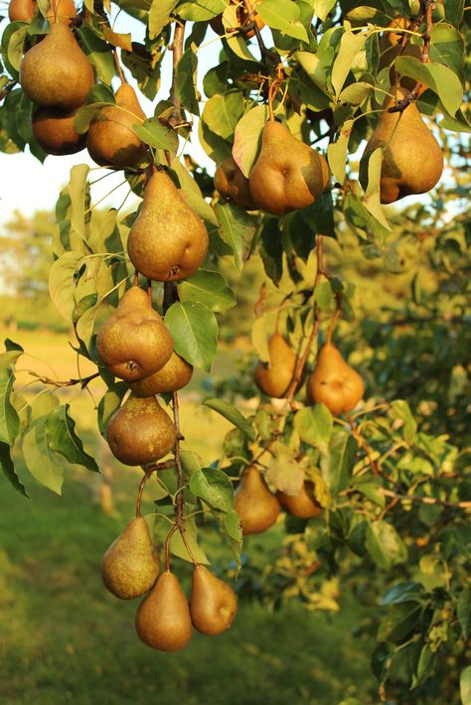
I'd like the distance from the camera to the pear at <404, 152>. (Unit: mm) Maybe 1075 millimeters.
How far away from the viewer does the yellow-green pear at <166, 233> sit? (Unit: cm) It's 107.8 centimeters away.
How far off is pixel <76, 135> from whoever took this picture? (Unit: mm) Roughly 1218 millimeters.
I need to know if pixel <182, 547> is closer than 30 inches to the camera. Nope
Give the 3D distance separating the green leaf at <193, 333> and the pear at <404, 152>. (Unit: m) ~0.258 meters
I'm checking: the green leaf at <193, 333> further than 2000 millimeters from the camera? Nope
